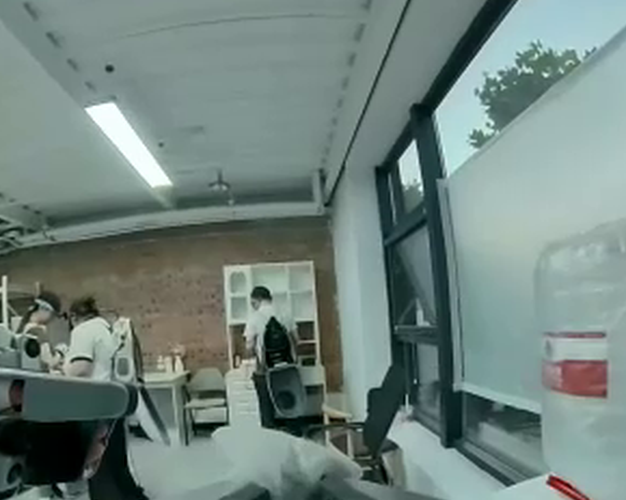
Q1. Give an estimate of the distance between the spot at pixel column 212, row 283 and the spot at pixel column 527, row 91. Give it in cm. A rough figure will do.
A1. Approximately 347 cm.

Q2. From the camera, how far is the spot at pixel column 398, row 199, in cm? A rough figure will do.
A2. Approximately 292 cm.

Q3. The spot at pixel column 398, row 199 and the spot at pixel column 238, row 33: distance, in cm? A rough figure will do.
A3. Approximately 183 cm.

